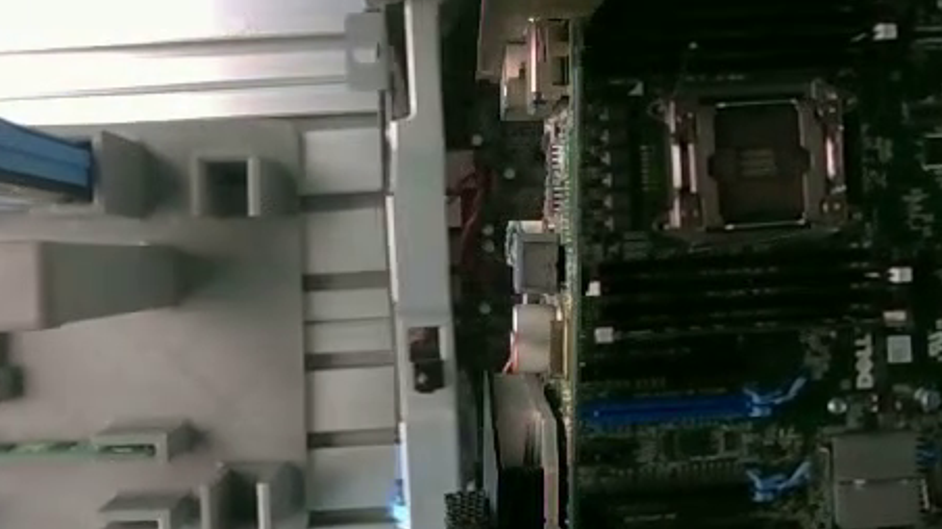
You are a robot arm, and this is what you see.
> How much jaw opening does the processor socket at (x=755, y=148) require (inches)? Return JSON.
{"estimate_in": 3.3}
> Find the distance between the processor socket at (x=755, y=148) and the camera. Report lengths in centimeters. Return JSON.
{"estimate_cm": 39.7}
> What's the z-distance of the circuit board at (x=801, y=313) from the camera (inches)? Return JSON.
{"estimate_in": 15.7}
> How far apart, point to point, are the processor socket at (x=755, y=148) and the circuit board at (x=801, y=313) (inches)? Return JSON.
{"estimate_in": 3.3}
